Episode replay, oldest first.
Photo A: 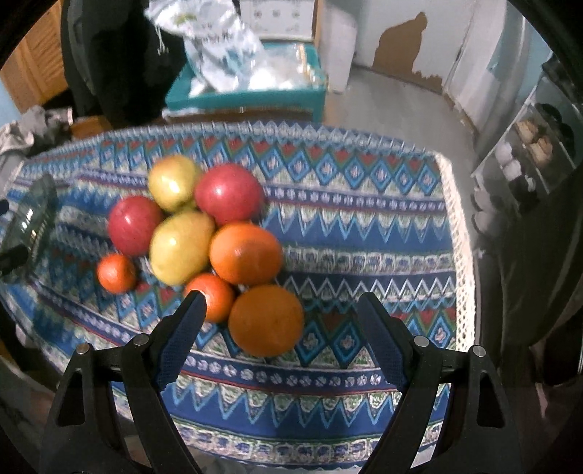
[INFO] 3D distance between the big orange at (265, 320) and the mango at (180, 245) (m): 0.100
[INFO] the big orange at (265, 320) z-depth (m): 0.166
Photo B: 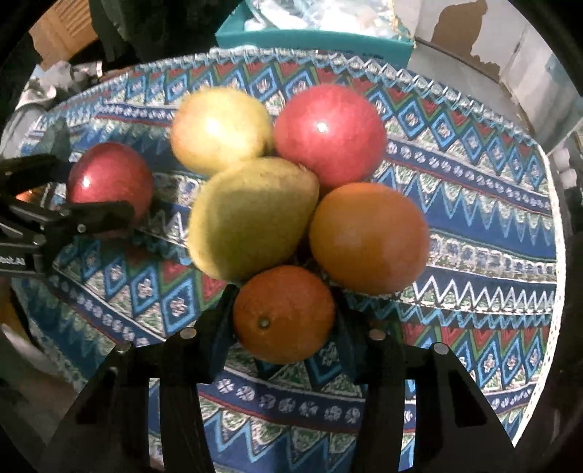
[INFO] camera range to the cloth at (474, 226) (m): 0.139
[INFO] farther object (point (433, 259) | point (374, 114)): point (433, 259)
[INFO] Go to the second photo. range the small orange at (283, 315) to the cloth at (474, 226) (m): 0.176
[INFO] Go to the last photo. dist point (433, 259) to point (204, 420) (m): 0.198
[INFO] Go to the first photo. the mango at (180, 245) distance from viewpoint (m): 0.189
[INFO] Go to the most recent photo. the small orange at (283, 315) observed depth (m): 0.083
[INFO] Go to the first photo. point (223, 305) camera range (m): 0.187
